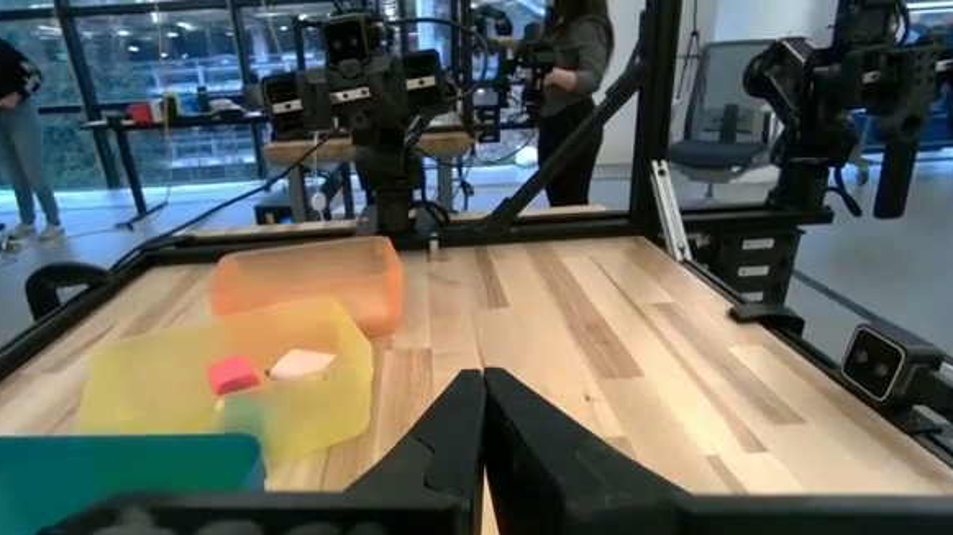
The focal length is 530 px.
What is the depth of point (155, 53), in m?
4.042
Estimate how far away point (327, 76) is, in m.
0.549
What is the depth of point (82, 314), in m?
0.620
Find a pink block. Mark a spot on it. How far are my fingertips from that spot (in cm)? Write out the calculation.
Where the fingertips would meet: pixel (487, 393), depth ≈ 11.0 cm
Pink block: pixel (232, 371), depth ≈ 42.2 cm
Ahead = object depth - fingertip depth = 42.2 - 11.0 = 31.2 cm
Right of the fingertips ≈ -17.4 cm
Down from the fingertips ≈ 3.8 cm
Straight-line distance = √(ahead² + right² + down²) = √(31.2² + (-17.4)² + 3.8²) = 35.9 cm
